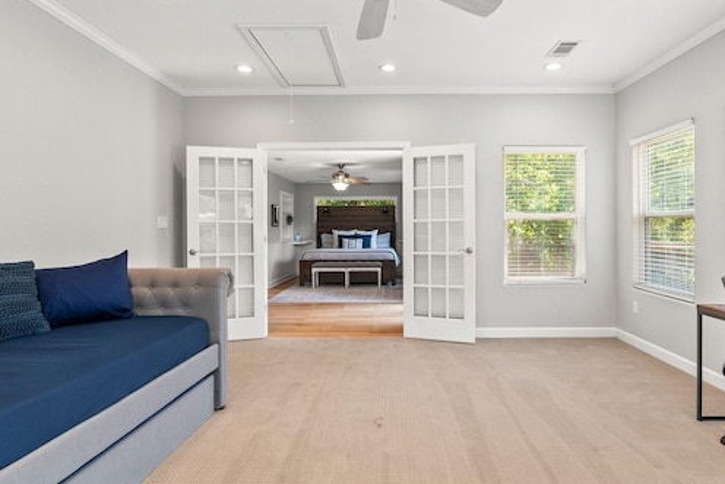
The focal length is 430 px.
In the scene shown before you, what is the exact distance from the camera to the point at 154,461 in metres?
2.09

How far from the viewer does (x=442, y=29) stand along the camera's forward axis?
3.10 meters

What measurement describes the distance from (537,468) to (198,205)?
374 centimetres

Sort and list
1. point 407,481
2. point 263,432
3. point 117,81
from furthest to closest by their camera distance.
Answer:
point 117,81 > point 263,432 > point 407,481

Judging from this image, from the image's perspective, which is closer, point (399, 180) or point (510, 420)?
point (510, 420)

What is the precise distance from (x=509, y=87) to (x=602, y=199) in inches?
59.5

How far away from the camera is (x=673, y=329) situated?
3.43 meters

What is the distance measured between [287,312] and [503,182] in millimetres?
3329

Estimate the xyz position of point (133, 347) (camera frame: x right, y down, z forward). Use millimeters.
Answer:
(-1060, 490, 2084)

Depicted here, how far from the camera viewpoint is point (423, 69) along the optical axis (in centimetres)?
390

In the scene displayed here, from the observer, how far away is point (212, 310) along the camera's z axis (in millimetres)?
2766

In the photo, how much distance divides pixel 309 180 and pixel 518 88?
6.64 metres

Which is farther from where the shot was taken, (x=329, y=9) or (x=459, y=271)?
(x=459, y=271)

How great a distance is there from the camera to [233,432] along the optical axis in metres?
2.47

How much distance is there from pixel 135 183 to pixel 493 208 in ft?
11.0

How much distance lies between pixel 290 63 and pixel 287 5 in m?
0.98

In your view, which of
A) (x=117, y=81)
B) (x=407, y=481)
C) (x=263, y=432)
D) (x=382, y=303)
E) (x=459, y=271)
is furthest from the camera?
(x=382, y=303)

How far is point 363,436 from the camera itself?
2.38 meters

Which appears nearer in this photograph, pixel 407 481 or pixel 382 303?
pixel 407 481

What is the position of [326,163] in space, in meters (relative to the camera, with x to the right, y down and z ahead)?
(-0.63, -1.44, 7.84)

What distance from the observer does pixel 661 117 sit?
3.52 metres

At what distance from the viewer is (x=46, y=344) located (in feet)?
6.84

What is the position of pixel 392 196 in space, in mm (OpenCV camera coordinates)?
(768, -1126, 10585)
